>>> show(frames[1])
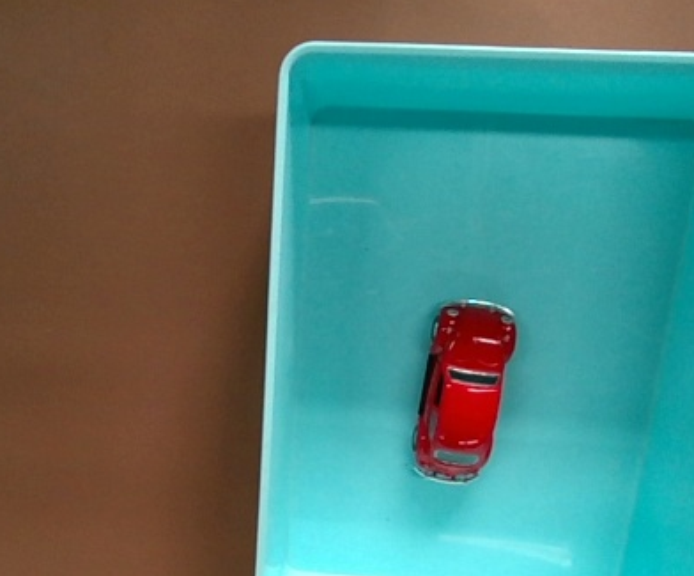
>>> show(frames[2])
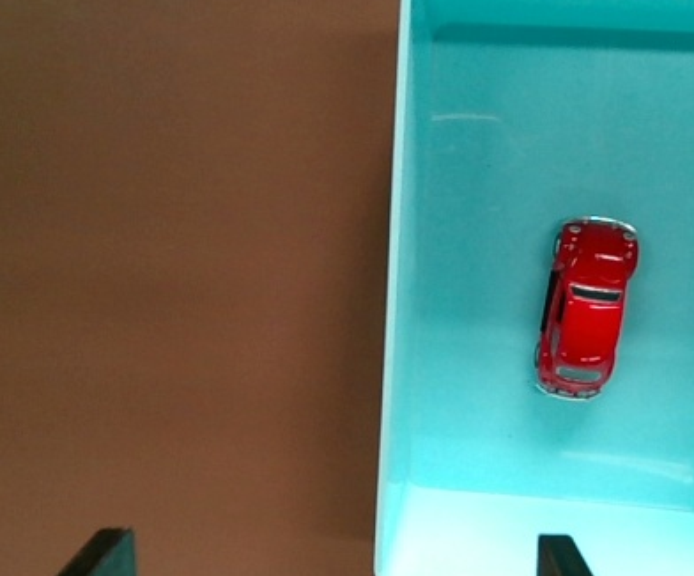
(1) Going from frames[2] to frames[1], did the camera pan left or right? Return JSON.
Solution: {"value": "right"}
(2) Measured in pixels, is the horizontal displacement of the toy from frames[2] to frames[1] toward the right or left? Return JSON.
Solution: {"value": "left"}
